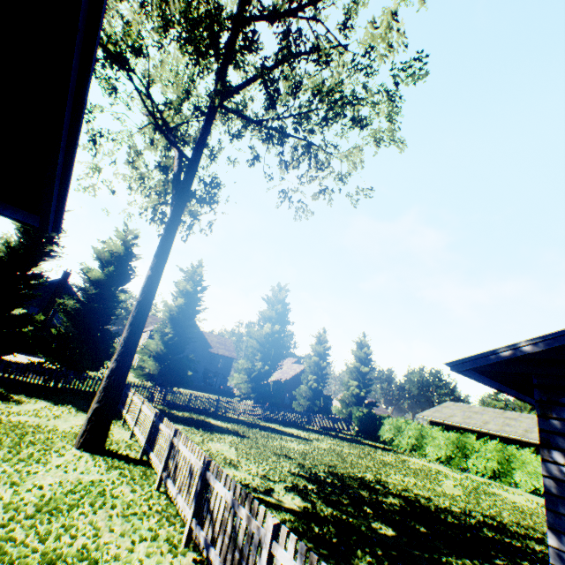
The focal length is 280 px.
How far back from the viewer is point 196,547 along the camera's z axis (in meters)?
5.32

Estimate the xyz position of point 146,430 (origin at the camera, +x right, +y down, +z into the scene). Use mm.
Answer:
(-4763, 5198, 9930)

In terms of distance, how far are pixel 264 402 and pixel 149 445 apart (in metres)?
19.6

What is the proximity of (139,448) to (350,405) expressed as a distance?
1236 inches

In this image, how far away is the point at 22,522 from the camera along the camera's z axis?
15.9 ft

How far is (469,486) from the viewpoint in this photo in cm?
1725

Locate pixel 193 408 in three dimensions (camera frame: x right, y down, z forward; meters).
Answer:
(-6.85, 9.71, 21.80)

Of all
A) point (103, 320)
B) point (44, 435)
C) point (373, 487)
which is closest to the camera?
point (44, 435)

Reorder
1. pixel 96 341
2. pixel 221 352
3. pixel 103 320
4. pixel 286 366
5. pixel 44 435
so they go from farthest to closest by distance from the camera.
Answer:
pixel 221 352 → pixel 286 366 → pixel 103 320 → pixel 96 341 → pixel 44 435

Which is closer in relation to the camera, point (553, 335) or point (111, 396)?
point (553, 335)

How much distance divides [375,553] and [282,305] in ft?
81.8

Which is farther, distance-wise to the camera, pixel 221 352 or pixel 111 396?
pixel 221 352

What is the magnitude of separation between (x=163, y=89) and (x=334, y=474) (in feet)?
67.2

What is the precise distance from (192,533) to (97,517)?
187cm

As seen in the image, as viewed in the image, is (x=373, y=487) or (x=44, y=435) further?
(x=373, y=487)

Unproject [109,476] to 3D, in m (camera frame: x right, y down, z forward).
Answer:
(-4.55, 5.09, 7.41)

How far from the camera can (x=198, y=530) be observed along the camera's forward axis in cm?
512

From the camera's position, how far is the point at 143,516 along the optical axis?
228 inches

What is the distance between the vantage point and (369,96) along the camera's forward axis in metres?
11.4

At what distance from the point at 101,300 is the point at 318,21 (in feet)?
68.3

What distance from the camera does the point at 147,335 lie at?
4434 centimetres

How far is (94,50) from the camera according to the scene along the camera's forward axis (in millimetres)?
2279

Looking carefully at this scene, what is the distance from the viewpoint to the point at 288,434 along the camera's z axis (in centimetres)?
2128
